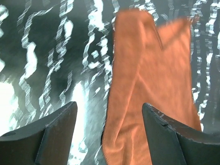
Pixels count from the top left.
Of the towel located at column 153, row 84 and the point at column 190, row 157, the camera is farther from the towel located at column 153, row 84.
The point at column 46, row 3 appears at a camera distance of 267 millimetres.
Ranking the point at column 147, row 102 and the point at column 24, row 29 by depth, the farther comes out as the point at column 147, row 102.
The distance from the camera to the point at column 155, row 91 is 360 millimetres.
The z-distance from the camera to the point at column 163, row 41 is 364 millimetres.
